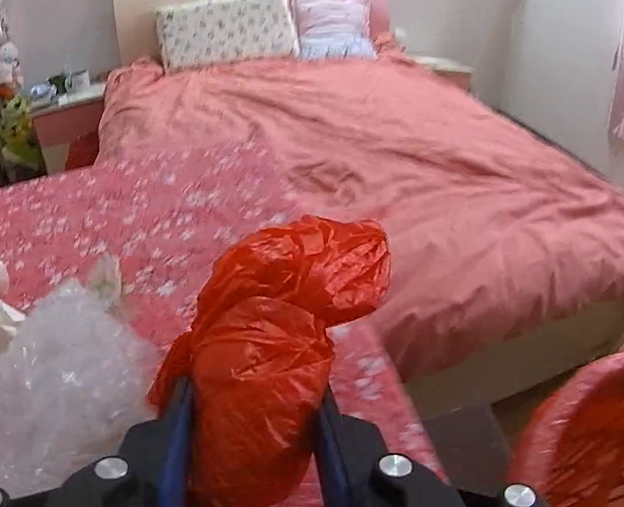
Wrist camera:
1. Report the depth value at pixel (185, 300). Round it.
It's roughly 24 centimetres from the lens.
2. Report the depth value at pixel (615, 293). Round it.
It's roughly 72 centimetres from the lens.
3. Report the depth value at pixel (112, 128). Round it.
It's roughly 132 centimetres from the lens.
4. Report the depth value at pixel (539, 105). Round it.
It's roughly 250 centimetres from the lens.
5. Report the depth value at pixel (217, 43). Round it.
It's roughly 180 centimetres from the lens.
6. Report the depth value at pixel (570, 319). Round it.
It's roughly 76 centimetres from the lens.
